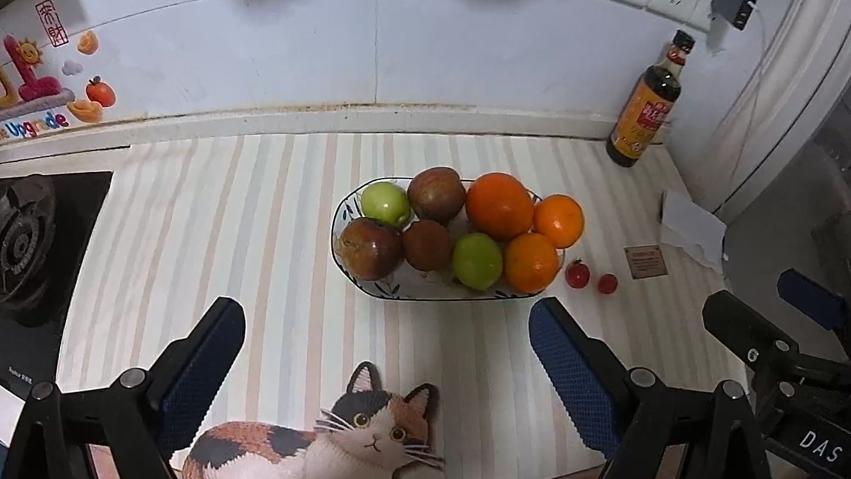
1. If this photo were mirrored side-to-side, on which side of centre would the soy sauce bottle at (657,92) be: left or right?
left
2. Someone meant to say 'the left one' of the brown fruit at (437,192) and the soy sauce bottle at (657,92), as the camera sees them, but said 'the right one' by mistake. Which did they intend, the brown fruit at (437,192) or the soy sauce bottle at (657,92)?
the brown fruit
